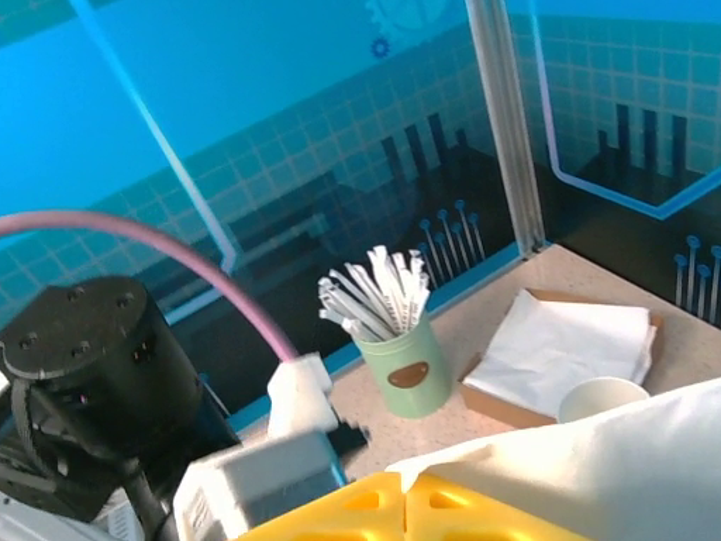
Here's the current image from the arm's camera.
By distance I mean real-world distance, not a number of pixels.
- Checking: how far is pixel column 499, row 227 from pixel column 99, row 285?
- 0.875 m.
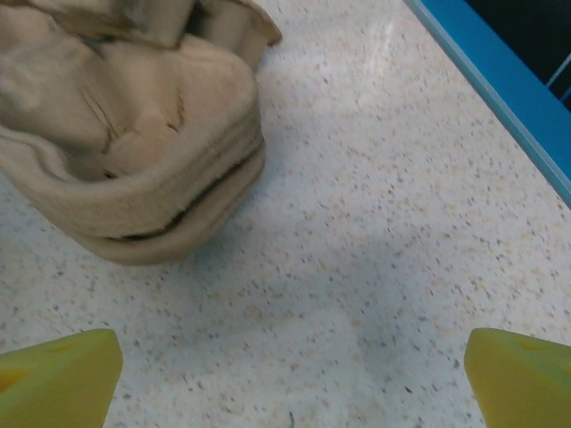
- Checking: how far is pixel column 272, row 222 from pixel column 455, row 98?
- 0.180 m.
